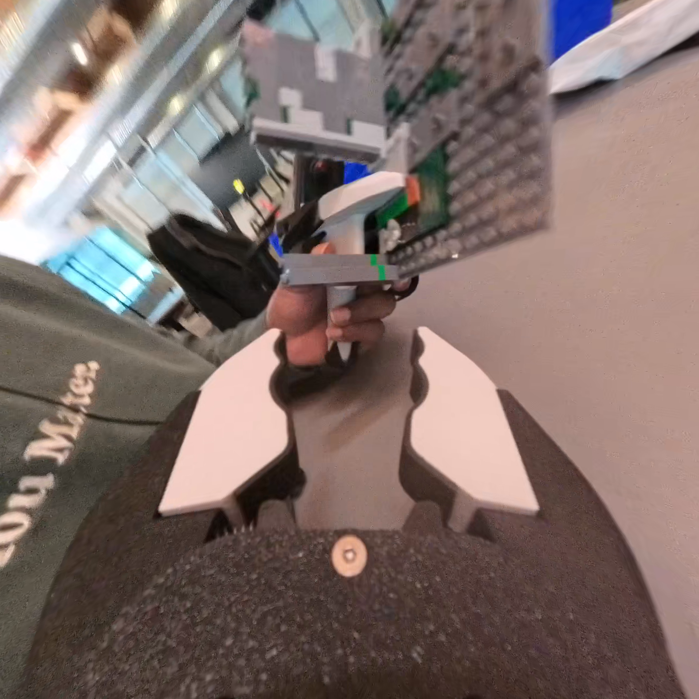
- Is the camera closer to point 406,309 than to point 273,389? Return JSON.
- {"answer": false}
- i need the depth for point 663,476
(in cm) Return JSON.
- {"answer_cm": 12.1}
- Find the distance between point 135,112 and the camera. (in cm) Return JSON.
- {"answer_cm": 443.1}
